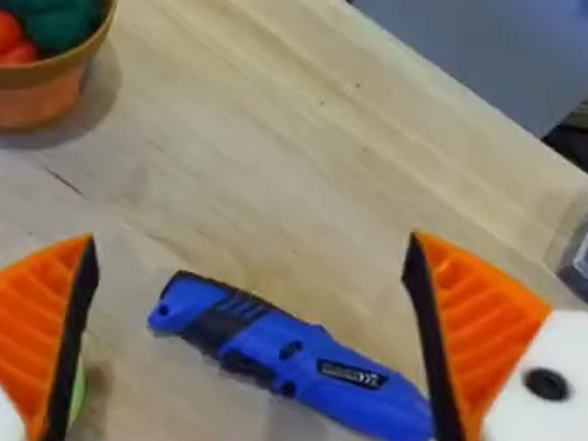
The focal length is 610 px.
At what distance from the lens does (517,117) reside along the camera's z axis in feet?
5.410

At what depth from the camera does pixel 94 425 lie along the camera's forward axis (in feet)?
1.187

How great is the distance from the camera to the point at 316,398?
0.390m

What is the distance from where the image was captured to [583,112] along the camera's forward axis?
185.4 cm

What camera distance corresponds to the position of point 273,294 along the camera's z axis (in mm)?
441

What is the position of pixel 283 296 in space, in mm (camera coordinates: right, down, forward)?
(-8, 55, 443)

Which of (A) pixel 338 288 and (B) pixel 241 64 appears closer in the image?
(A) pixel 338 288

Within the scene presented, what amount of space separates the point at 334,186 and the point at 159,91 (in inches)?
6.25

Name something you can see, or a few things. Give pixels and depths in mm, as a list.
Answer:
- screwdriver (288, 358): 385 mm

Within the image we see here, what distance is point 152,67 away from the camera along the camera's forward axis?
1.561 feet

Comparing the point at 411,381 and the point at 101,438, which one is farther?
the point at 411,381

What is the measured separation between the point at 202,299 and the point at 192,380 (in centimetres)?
5.7

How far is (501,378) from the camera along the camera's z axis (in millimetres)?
128

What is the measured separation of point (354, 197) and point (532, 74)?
121.8 cm

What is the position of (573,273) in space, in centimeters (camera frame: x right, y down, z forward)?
(23.6, 4.5, 53.9)

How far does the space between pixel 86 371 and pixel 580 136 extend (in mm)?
1922

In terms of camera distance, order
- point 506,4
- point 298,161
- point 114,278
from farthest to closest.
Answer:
point 506,4 → point 298,161 → point 114,278

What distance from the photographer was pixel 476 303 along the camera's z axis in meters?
0.152
